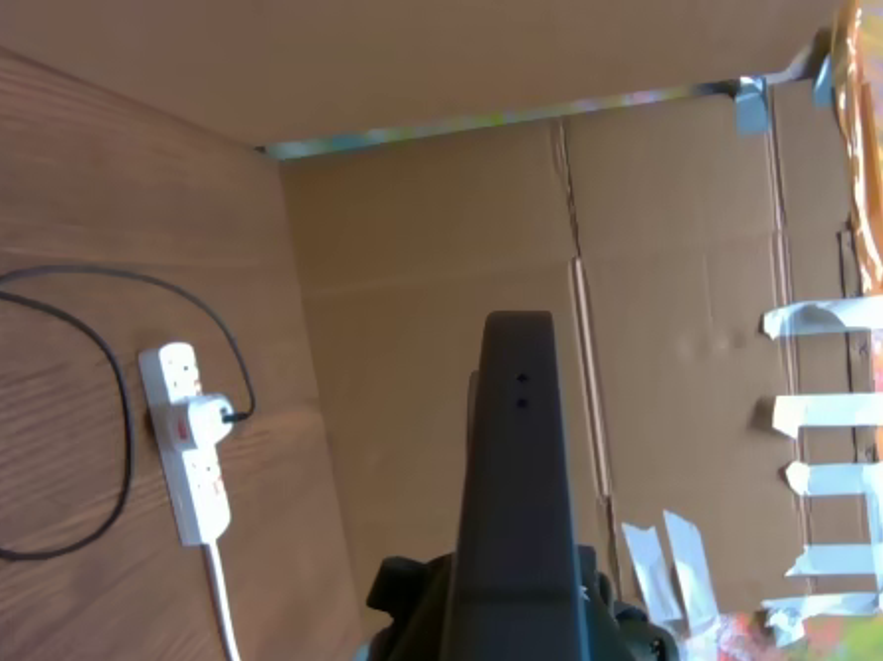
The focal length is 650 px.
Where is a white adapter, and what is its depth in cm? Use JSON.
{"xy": [191, 426], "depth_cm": 61.4}
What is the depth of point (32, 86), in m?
0.538
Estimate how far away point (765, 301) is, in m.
0.963
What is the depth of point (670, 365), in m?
0.987
